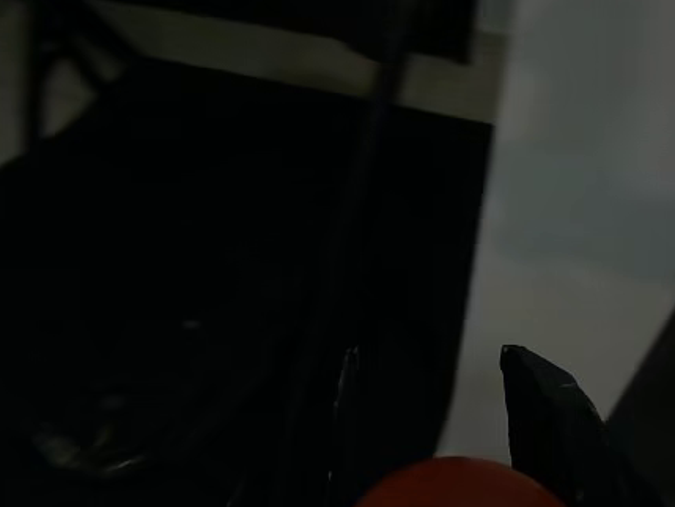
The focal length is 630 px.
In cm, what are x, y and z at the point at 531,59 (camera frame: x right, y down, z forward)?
(11.8, -11.7, 39.0)

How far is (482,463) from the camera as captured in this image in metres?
0.069

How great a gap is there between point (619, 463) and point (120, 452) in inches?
22.80

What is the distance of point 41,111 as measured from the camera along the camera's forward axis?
2.433 feet

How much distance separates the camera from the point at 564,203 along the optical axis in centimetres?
45.1

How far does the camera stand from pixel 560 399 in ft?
0.276

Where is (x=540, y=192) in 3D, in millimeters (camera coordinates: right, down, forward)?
(145, -43, 453)

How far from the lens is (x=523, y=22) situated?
378mm

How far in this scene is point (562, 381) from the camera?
8.9 cm

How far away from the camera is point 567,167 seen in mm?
429

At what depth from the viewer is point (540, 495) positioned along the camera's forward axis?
0.065m

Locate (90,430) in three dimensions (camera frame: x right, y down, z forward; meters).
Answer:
(-0.202, 0.146, 0.528)

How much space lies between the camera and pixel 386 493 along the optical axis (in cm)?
6.7

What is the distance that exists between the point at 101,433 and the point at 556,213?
39.8cm
